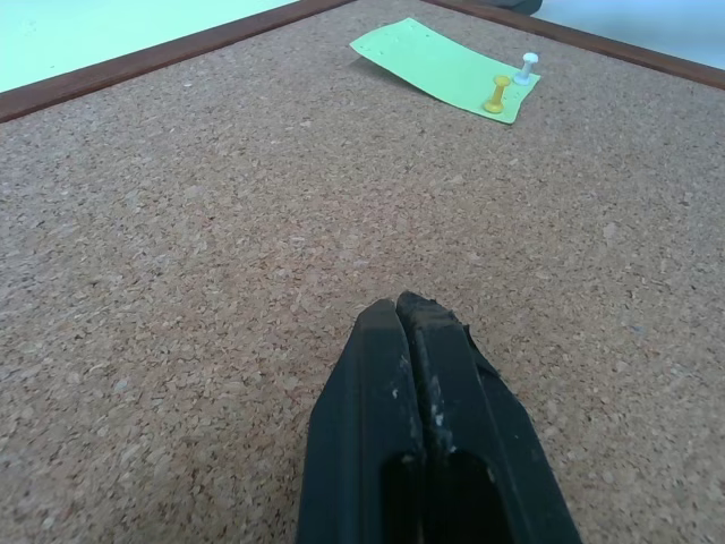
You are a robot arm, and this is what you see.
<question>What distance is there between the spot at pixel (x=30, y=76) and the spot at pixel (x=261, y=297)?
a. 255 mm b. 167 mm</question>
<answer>b</answer>
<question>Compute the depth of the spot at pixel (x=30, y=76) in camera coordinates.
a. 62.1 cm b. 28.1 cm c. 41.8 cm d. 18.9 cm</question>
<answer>d</answer>
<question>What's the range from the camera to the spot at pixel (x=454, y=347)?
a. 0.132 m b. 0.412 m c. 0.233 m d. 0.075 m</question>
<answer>d</answer>
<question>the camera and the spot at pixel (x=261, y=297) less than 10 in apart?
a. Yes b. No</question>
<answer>a</answer>
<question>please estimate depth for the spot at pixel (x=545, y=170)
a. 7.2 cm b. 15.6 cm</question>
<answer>b</answer>
